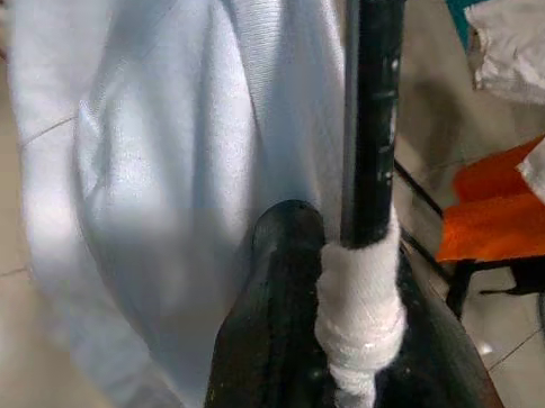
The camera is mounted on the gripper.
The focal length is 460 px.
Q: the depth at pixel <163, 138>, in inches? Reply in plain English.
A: The picture puts pixel <163, 138> at a depth of 4.4 inches.
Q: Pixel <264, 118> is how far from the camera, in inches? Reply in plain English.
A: Along the camera's viewing axis, pixel <264, 118> is 3.4 inches out.
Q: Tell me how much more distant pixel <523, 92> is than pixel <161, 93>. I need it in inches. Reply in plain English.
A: Pixel <523, 92> is more remote from the camera than pixel <161, 93> by 24.8 inches.
